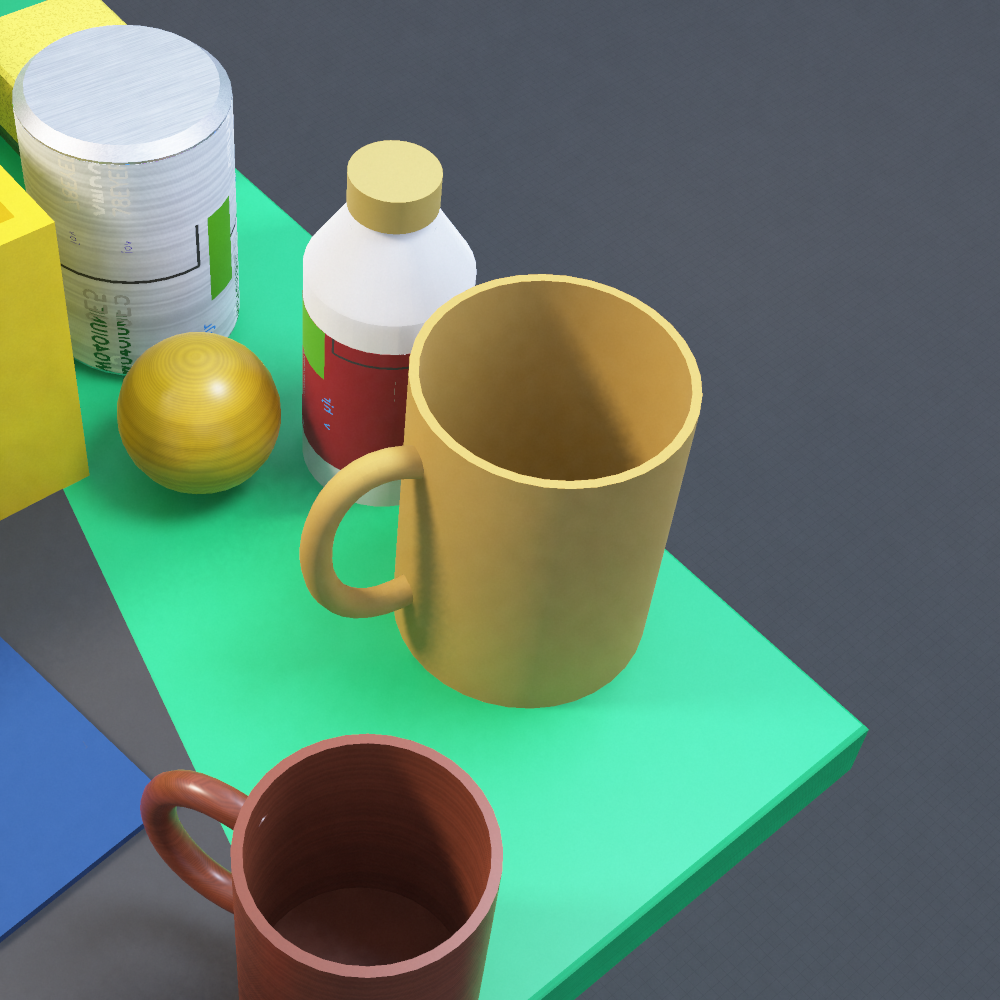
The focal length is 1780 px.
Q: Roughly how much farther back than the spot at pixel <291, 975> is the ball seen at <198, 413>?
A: Approx. 15.2 centimeters
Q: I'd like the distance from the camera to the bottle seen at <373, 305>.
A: Approx. 56.8 centimeters
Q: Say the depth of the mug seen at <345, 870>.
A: Approx. 52.9 centimeters
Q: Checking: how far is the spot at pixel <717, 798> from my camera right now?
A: Approx. 57.4 centimeters
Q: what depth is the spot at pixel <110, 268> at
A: Approx. 62.2 centimeters
